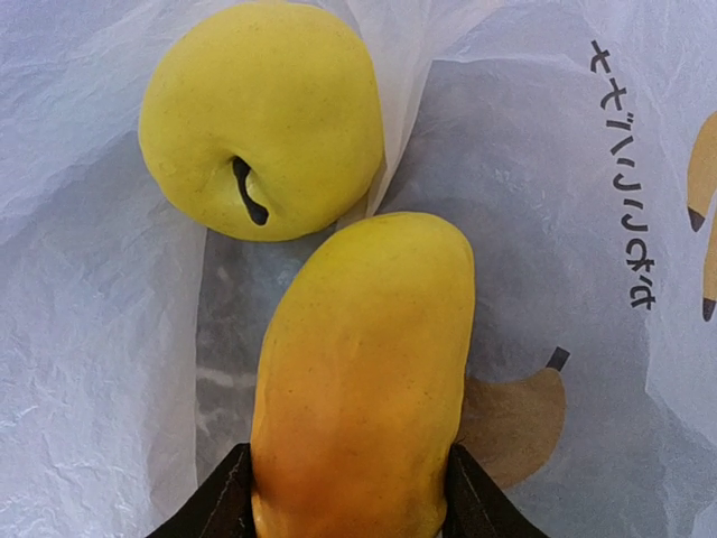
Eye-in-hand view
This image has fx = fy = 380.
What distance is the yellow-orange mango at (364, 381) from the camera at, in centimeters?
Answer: 8.0cm
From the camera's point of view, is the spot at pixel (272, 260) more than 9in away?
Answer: no
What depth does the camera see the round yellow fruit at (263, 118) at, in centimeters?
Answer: 9.1cm
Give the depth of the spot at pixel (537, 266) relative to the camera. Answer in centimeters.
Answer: 12.4cm
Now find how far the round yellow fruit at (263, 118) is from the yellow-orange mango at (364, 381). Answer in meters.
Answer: 0.068m
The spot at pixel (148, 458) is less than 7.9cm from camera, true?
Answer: no
